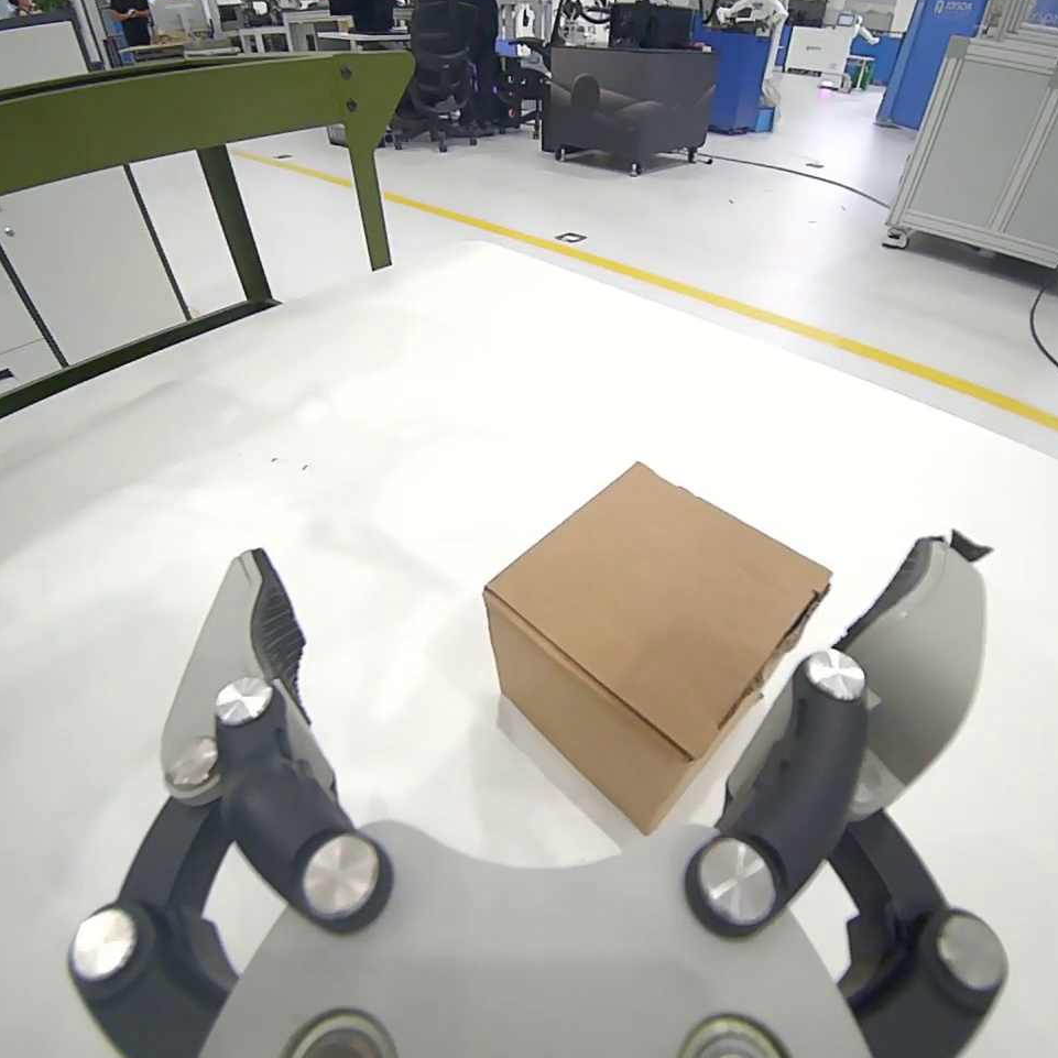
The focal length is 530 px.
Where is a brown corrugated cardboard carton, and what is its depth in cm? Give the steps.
Location: (650, 617)
Edge pixels: (535, 546), (745, 708)
Size in the image = √((745 − 535)² + (708 − 546)²) = 265 px
Actual size ≈ 7.6 cm
Distance from the camera = focal length × actual size ÷ size in the image = 530 × 7.6 ÷ 265 = 15.2 cm
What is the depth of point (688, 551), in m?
0.166
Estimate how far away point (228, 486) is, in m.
0.317
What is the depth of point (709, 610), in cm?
15.3
